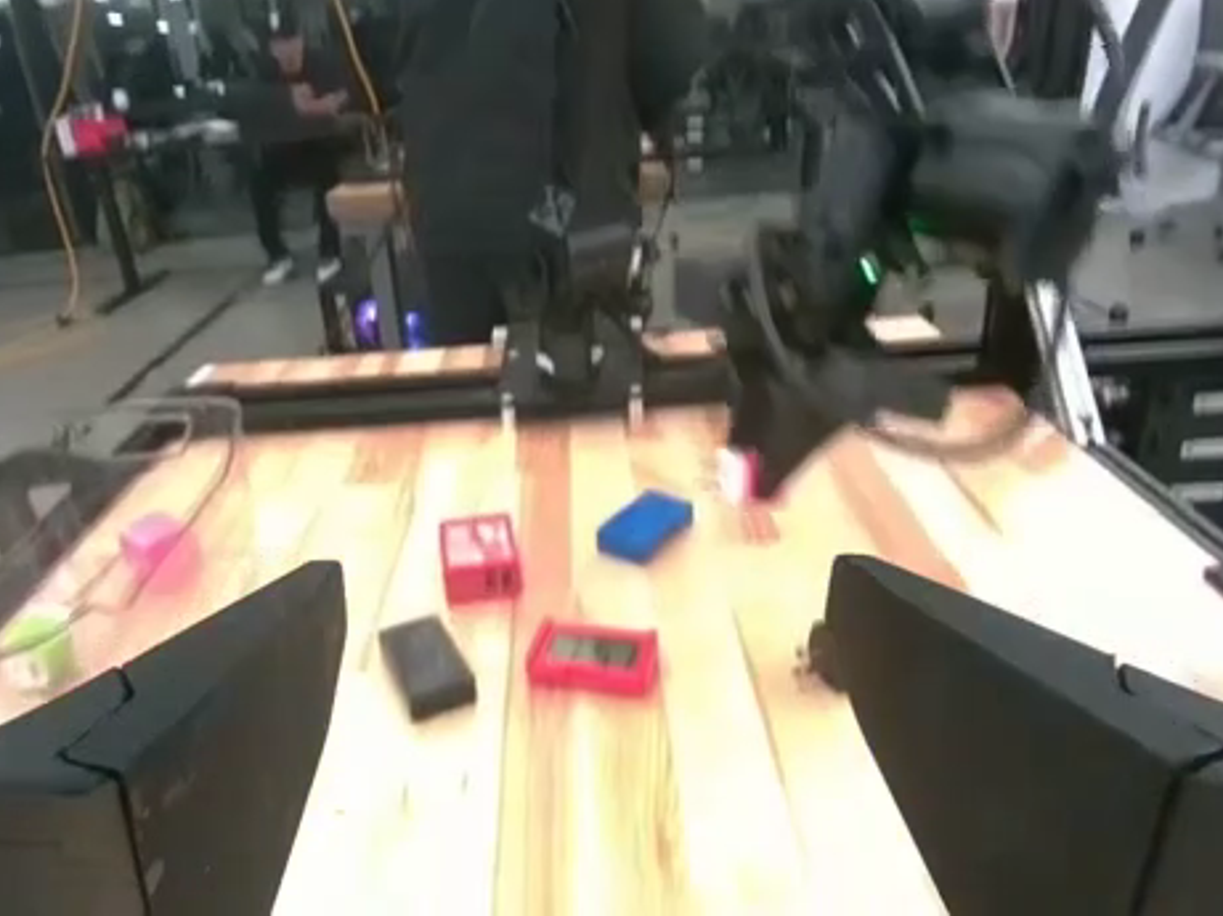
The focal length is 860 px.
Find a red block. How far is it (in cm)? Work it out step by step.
Location: (476, 540)
Edge pixels: (444, 562), (518, 554)
Span in pixels = sqrt((518 - 444)^2 + (562 - 554)^2) = 74 px
True span: about 4.4 cm
Depth = focal length * true span / span in pixels = 860 * 4.4 / 74 = 51.1 cm
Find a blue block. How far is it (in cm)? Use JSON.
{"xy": [653, 519], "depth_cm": 55.4}
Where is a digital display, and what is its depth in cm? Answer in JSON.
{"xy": [577, 649], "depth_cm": 44.9}
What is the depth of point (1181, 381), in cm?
70.3
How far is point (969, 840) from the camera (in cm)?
8.0
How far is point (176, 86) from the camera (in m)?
4.28
